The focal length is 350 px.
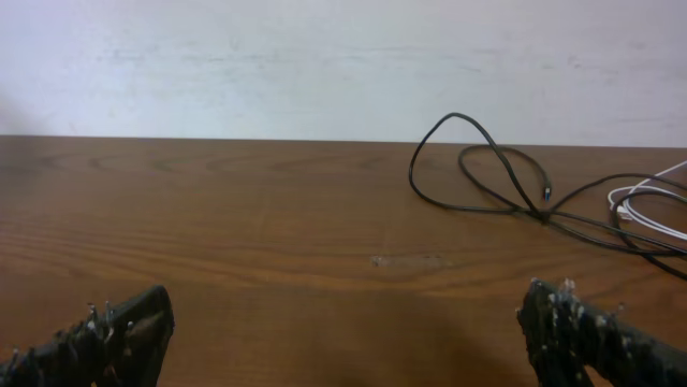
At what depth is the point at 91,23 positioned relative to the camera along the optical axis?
22.03 inches

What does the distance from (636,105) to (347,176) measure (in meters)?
0.48

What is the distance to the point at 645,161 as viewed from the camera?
1.756 feet

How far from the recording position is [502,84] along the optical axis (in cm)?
55.4

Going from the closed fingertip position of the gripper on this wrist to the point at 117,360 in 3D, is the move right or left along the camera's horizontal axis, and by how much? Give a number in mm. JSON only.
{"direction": "left", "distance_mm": 47}

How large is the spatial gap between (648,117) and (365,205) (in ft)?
1.64

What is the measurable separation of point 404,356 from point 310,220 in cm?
19.7

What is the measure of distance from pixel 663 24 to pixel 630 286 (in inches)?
16.36

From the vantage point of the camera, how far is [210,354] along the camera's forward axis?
0.896 feet

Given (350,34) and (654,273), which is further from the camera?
(350,34)

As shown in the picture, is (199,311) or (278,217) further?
(278,217)

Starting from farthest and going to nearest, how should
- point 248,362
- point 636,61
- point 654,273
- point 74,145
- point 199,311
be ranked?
1. point 74,145
2. point 636,61
3. point 654,273
4. point 199,311
5. point 248,362

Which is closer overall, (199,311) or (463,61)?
(199,311)

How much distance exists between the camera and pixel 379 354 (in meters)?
0.27

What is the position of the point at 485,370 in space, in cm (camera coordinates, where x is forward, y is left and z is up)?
(25.6, -10.8, -13.2)

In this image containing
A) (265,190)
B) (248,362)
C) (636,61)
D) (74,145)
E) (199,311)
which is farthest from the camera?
(74,145)

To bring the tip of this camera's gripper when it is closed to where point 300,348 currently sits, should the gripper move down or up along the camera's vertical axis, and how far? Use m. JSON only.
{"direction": "down", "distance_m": 0.089}

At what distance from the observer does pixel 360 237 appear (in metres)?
0.39

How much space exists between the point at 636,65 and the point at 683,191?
0.20 metres

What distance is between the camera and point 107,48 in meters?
0.58

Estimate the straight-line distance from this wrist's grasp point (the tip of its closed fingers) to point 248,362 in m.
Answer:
0.21

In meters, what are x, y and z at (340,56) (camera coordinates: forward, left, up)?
(0.555, -0.001, 0.216)

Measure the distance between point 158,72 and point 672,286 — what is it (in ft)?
2.42

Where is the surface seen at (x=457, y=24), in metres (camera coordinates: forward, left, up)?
(0.516, -0.175, 0.250)

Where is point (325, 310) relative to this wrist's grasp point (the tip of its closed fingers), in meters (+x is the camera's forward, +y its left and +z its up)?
(0.213, 0.013, -0.069)

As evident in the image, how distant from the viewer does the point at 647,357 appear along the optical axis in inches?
2.25

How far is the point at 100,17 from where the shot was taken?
55.3 centimetres
